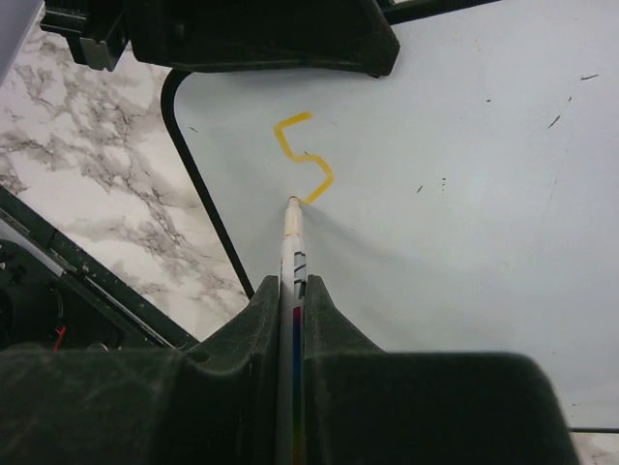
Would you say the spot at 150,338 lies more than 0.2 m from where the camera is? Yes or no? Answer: yes
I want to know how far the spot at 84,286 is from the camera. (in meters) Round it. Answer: Around 0.43 m.
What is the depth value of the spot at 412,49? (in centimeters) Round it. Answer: It's about 14 cm away.
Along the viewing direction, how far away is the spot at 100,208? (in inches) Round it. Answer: Somewhere near 17 in.
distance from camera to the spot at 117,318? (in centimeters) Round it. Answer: Depth: 41 cm.
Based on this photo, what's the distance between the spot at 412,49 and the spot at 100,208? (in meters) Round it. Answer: The distance is about 0.40 m.
